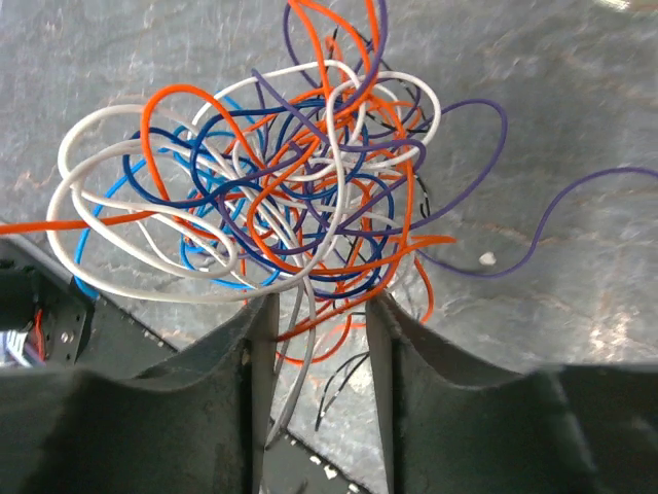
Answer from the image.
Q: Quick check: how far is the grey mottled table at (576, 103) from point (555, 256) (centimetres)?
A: 7.3 cm
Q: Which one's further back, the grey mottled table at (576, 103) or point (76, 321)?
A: point (76, 321)
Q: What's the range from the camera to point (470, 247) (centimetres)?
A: 21.0 cm
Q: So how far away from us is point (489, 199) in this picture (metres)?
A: 0.206 m
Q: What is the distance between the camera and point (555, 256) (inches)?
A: 7.5 in
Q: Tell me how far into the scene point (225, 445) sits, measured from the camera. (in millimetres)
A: 69 mm
